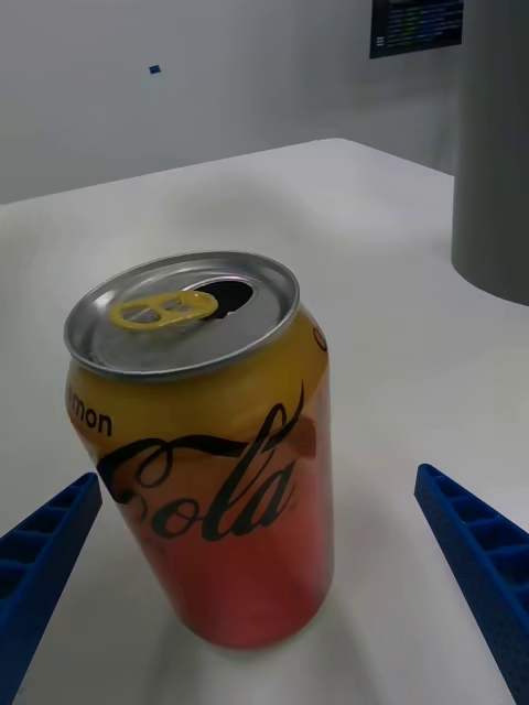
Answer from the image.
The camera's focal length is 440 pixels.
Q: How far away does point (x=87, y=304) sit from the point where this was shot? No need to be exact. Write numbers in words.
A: Eleven centimetres
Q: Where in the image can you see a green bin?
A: No green bin in this image
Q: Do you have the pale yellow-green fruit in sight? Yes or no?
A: No
